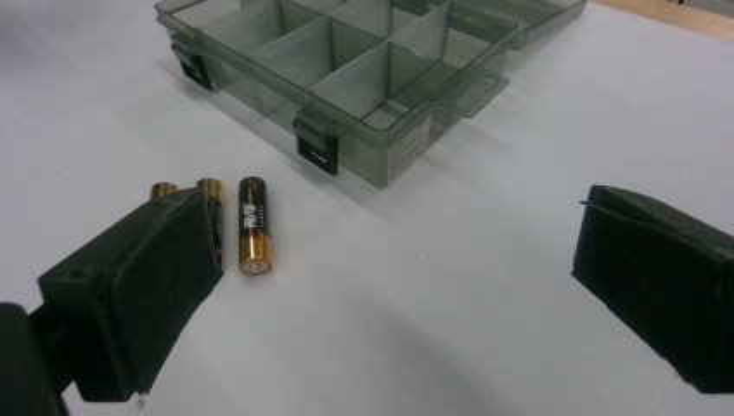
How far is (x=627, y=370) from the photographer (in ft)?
0.460

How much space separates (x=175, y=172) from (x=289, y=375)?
0.130 metres

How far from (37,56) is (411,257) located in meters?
0.323

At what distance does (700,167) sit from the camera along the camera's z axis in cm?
20.4

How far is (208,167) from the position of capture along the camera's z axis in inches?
8.24

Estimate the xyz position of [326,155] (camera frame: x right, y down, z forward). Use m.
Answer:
(-0.021, -0.027, 0.195)

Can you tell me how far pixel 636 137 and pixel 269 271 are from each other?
0.221m

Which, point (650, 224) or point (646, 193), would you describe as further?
point (646, 193)

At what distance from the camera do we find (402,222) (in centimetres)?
18.5

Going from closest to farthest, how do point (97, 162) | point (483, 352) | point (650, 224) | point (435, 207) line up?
point (650, 224) < point (483, 352) < point (435, 207) < point (97, 162)

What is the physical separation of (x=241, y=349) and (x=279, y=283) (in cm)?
3.1

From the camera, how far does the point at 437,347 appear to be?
14.7 cm

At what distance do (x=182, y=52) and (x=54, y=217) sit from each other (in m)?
0.119

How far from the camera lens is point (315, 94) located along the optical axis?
17.9 cm

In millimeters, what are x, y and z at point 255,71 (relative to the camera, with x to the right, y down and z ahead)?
(-59, -72, 199)

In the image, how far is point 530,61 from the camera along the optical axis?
10.75 inches

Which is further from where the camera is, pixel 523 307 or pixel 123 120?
pixel 123 120

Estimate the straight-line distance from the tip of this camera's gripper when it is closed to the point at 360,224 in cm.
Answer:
7.4

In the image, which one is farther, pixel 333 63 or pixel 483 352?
pixel 333 63

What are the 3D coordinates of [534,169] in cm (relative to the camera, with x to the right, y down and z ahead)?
(9.2, -2.1, 20.7)

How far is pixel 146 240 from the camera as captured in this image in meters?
0.064

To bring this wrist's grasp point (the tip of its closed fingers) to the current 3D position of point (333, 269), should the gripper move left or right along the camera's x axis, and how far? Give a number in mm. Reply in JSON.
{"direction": "left", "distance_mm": 24}

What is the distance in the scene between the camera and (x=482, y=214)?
0.617ft

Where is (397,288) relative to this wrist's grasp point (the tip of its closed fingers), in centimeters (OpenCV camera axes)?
(0.5, 2.8, 5.1)

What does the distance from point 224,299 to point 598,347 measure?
0.502 feet

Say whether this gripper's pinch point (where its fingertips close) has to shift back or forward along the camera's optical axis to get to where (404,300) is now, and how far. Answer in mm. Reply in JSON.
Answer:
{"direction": "forward", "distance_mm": 48}

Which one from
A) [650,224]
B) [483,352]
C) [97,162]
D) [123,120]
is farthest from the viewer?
[123,120]
